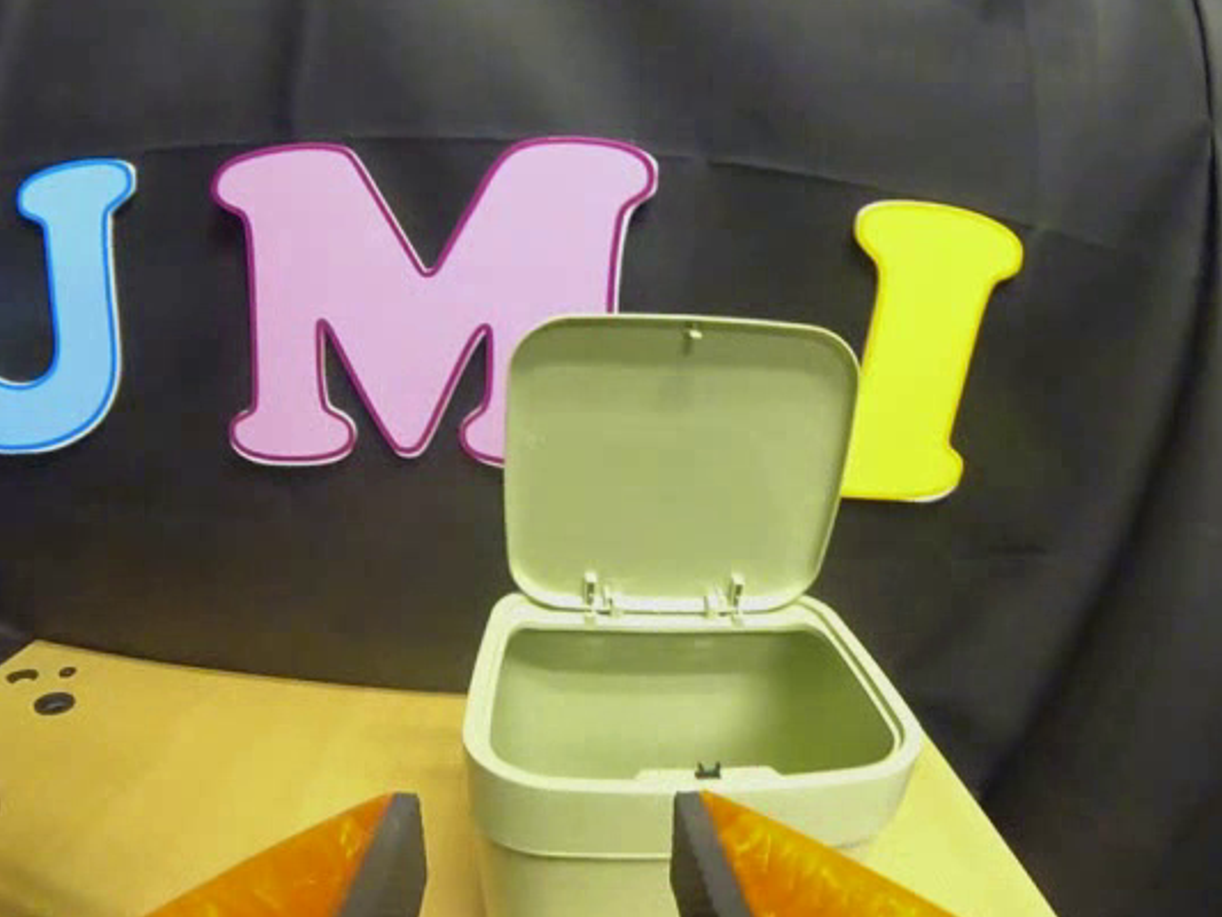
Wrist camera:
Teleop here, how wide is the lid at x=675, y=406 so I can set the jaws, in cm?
That'd be about 19.3 cm.
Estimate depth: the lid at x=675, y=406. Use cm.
Depth: 38.8 cm.
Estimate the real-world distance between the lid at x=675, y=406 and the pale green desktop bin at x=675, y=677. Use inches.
Straight line: 8.4 in.
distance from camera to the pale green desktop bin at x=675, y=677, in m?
Roughly 0.476 m.
